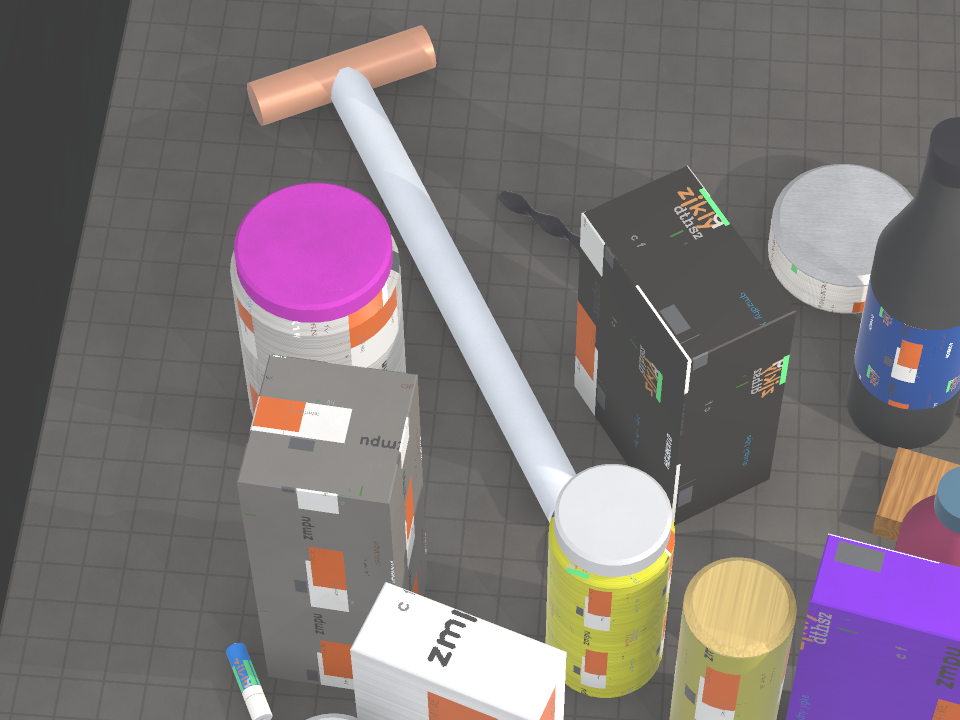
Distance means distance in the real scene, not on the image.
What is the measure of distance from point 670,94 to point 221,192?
273 mm

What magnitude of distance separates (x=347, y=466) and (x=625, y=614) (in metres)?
0.17

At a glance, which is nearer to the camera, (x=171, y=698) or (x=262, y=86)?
(x=171, y=698)

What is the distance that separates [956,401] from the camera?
1.43 meters

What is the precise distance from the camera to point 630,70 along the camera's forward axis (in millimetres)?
1592

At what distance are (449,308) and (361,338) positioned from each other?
0.13 meters

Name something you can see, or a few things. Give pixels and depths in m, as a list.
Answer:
- box (681, 342): 1.290 m
- can (733, 642): 1.230 m

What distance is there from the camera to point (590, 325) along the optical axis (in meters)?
1.40

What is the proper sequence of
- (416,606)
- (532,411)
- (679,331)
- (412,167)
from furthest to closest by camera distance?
(412,167), (532,411), (679,331), (416,606)

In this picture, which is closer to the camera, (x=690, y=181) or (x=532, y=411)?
(x=690, y=181)

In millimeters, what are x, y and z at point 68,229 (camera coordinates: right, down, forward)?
(-354, -112, 2284)

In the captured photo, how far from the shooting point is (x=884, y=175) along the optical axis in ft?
4.93

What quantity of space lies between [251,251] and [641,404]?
216mm

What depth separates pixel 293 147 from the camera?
1.56 meters

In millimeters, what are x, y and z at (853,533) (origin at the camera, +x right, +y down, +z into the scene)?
(199, 92, 1415)

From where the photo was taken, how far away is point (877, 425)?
1434mm

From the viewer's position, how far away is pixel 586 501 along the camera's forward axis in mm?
1263

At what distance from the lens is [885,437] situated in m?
1.44
